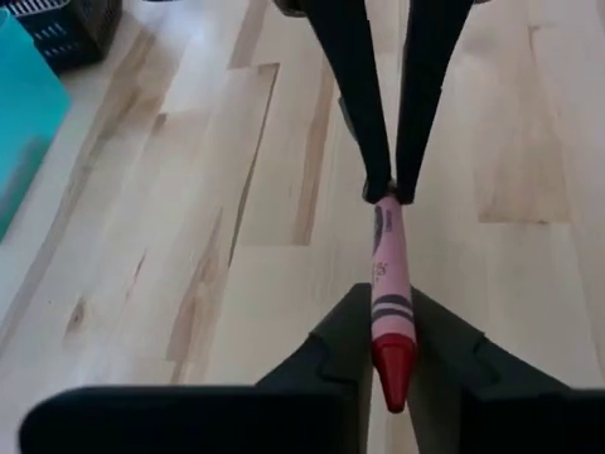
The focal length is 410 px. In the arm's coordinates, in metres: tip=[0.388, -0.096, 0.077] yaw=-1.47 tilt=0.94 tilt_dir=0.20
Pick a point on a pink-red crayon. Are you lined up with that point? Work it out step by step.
Pink-red crayon: at (382, 259)
Where the gripper would land if lowered vertically: (385, 302)
Error right in the picture ≈ 0.001 m
Error up in the picture ≈ 0.007 m
Picture right, in the arm's axes = (cos(yaw), sin(yaw)) = (cos(-1.47), sin(-1.47)) = (0.101, -0.995)
Picture up, in the arm's axes = (-sin(yaw), cos(yaw)) = (0.995, 0.101)
Move = error right · picture right + error up · picture up = 0.001 · (0.101, -0.995) + 0.007 · (0.995, 0.101) = (0.007, 0.000) m
New position = tip + move = (0.388, -0.096) + (0.007, 0.000) = (0.395, -0.096) m
Distance to move = √(0.007² + 0.000²) = 0.007 m
Lined up (within 0.02 m)? 0.007 < 0.02, so yes
